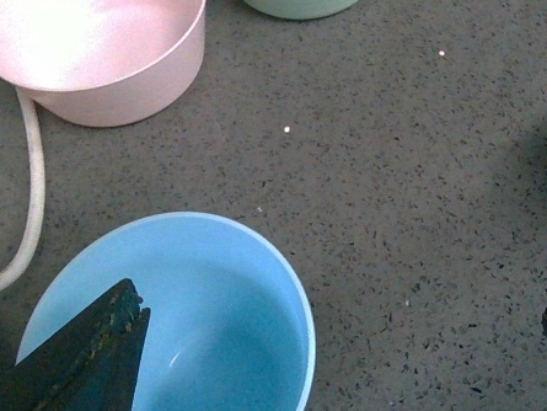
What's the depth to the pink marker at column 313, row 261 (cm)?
The camera can't see the pink marker from here.
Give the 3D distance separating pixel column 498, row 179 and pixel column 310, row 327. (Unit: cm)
Approximately 15.3 cm
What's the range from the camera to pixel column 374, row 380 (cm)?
Approximately 19.7 cm
